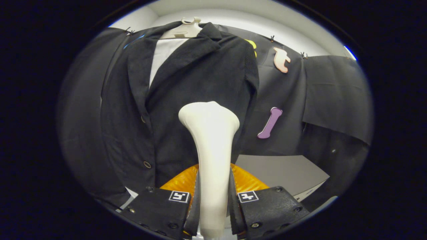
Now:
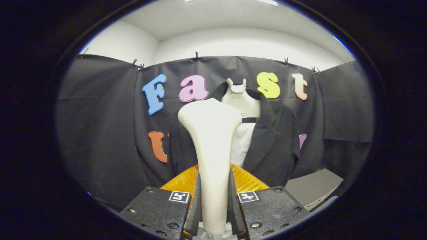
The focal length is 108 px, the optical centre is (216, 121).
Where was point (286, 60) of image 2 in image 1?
[272, 37]
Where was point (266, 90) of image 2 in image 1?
hidden
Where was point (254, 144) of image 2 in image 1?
[175, 51]
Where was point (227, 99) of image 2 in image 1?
[175, 29]
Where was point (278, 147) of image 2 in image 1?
[209, 60]
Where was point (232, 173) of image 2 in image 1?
on the gripper
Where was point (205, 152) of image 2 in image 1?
moved
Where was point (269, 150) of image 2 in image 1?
[193, 59]
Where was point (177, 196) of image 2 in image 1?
on the gripper
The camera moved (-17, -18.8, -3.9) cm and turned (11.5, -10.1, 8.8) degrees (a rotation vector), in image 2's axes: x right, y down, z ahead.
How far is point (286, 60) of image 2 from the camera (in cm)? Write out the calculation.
Match in image 1: (272, 37)
Lens distortion: too large to triangulate
Estimated depth ≈ 67.0 cm
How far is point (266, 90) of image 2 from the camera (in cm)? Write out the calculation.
Match in image 1: hidden, so can't triangulate
Estimated depth ≈ 71.4 cm
